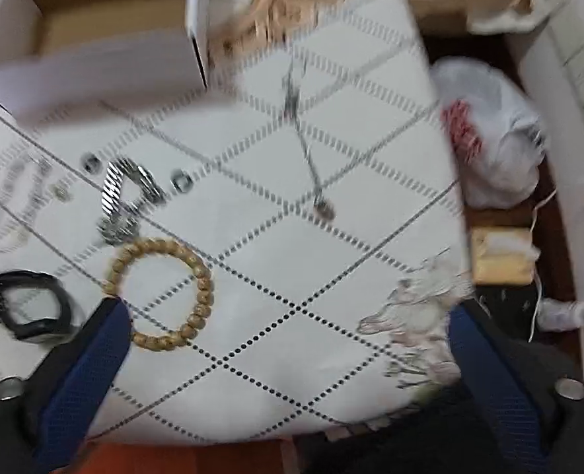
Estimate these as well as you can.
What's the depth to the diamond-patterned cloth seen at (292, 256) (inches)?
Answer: 10.8 inches
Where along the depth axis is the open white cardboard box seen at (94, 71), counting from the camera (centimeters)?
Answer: 24.4 centimeters
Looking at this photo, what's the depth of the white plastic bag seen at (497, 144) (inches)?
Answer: 23.2 inches
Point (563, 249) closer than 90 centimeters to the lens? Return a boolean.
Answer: true
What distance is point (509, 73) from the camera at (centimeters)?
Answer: 73.7 centimeters
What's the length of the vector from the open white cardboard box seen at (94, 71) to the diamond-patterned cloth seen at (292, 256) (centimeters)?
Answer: 19.0 centimeters
